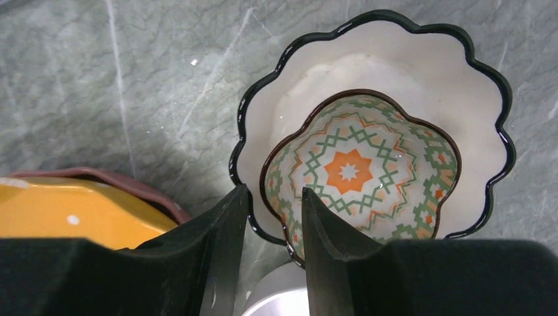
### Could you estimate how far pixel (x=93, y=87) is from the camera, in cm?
18.2

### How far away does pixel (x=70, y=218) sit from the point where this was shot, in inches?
6.9

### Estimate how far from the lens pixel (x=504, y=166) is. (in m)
0.143

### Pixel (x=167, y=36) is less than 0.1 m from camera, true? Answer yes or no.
No

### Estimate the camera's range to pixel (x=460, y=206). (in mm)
159

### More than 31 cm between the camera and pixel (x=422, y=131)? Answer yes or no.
No

